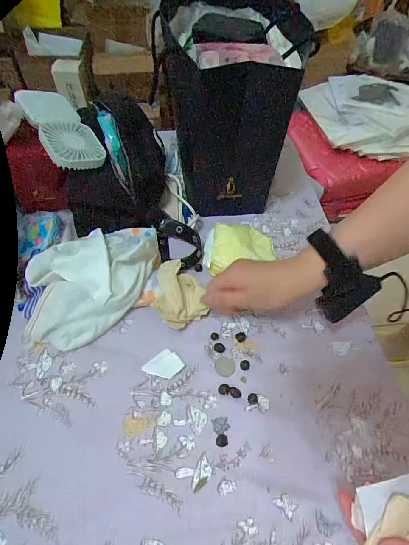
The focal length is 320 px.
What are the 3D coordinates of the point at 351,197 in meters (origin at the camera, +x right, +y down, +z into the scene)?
(0.469, -0.241, 1.027)

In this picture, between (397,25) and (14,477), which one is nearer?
(14,477)

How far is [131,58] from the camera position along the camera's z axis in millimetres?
966

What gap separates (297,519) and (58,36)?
4.084 feet

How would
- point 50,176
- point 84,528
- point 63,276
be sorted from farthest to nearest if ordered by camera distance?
point 50,176, point 63,276, point 84,528

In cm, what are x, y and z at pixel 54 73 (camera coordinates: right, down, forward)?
(-43.0, -57.2, 92.1)

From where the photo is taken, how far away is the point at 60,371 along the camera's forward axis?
37.5 cm

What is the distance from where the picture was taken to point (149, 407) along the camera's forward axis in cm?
36.0

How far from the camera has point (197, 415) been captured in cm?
35.8

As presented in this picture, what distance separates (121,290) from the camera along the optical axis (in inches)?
15.43

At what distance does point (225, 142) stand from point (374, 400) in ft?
1.283

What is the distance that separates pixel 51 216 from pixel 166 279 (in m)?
0.192

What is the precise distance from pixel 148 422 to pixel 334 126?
1004 mm

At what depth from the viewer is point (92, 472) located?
323 mm

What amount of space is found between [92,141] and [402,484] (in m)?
0.492

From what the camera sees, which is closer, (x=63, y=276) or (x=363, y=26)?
(x=63, y=276)

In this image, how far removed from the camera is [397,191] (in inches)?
13.13

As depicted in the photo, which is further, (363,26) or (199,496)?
(363,26)

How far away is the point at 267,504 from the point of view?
0.316 meters

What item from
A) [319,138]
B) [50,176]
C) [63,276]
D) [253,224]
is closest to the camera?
[63,276]

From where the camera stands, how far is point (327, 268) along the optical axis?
34.4cm

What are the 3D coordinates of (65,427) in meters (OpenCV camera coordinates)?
(-0.149, 0.166, 0.343)

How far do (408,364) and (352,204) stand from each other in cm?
50.9
